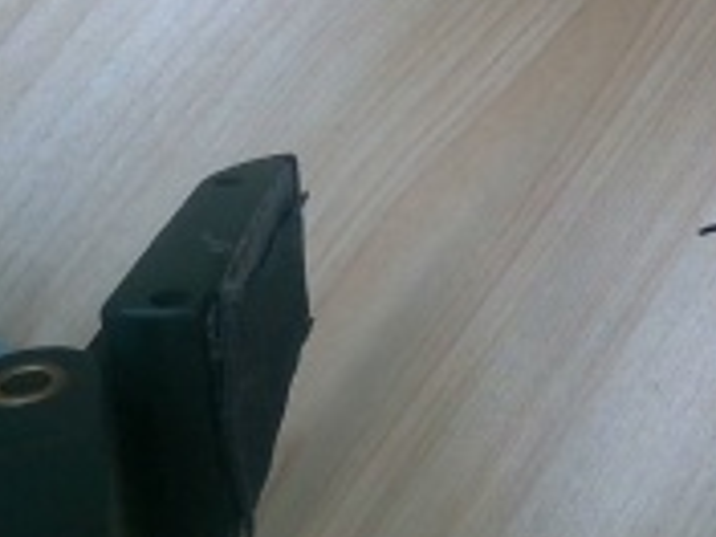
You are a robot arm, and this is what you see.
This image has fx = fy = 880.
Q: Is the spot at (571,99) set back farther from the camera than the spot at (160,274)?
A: yes
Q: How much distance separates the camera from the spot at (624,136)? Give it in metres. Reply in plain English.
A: The camera is 0.179 metres from the spot at (624,136).
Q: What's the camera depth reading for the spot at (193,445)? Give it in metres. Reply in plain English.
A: Maybe 0.081 metres.
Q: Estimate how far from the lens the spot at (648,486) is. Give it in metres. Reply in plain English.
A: Estimated at 0.164 metres.
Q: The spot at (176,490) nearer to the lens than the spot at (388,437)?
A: yes
